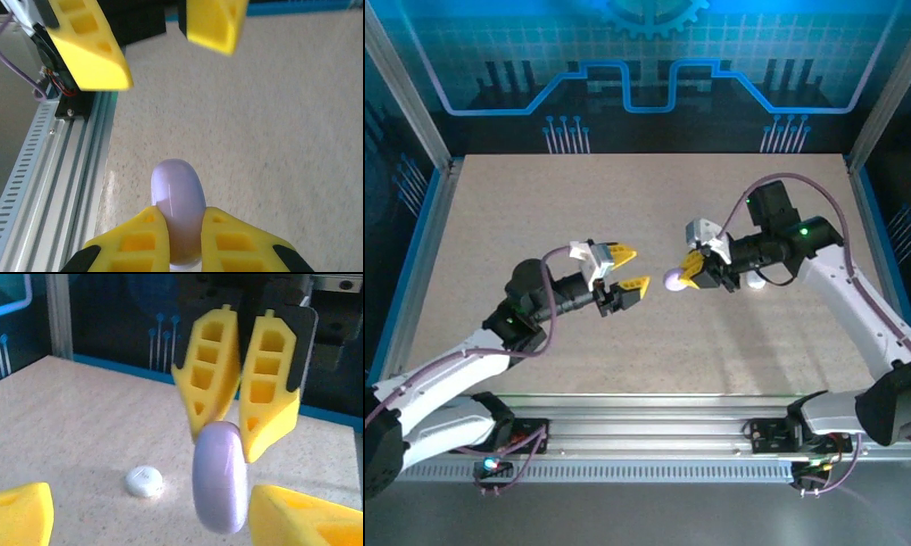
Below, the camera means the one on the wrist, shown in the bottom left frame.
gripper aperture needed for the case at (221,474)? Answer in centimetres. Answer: approximately 2.2 centimetres
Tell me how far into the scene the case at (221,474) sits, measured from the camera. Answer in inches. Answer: approximately 5.3 inches
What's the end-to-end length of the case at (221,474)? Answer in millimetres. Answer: approximately 45 millimetres
